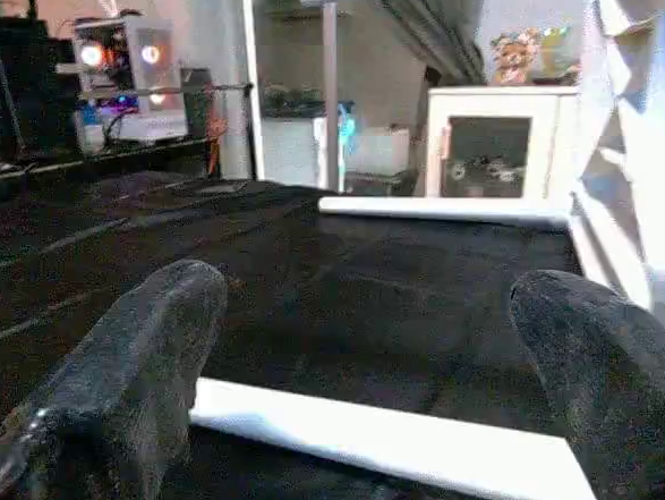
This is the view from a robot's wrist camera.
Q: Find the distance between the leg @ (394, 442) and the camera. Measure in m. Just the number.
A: 0.238
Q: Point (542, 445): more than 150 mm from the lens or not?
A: yep
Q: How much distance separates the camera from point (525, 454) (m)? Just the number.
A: 0.222
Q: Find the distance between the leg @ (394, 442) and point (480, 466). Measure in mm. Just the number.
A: 44
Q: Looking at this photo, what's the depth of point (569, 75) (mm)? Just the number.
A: 1177
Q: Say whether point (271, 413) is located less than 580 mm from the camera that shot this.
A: yep
